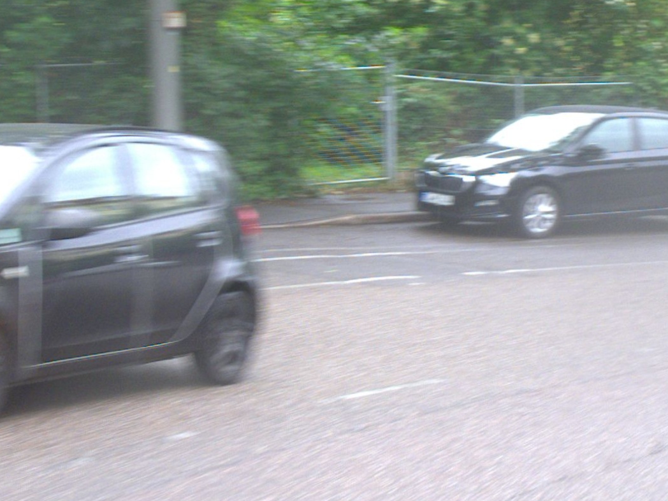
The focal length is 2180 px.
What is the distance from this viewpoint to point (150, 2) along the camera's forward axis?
26.7m

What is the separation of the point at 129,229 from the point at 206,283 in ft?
3.27

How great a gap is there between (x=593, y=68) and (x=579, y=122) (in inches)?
206

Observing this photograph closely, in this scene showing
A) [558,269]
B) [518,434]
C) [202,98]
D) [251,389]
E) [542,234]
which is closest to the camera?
[518,434]

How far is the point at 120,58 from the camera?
88.7ft

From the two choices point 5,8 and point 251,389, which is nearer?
point 251,389

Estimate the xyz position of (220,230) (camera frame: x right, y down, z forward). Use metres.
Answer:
(-0.66, -0.11, 12.65)

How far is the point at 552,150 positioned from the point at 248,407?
44.7ft

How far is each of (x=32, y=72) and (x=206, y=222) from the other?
48.4ft

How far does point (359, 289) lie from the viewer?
18772 millimetres

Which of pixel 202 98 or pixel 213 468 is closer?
pixel 213 468

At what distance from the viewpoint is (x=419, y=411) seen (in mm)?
12267

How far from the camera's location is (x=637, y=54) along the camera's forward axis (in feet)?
105

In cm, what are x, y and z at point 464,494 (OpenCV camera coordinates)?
(59, 109, 984)

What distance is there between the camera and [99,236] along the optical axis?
1183cm

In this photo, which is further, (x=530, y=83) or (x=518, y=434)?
(x=530, y=83)

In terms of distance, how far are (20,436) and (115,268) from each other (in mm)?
1311

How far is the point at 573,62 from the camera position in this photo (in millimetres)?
32047

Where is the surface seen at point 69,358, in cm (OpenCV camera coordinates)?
(-140, 57, 1157)

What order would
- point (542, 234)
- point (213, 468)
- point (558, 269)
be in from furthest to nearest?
point (542, 234)
point (558, 269)
point (213, 468)

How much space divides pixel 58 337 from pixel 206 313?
3.96ft

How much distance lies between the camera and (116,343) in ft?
39.0

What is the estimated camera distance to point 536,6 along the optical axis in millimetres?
34046
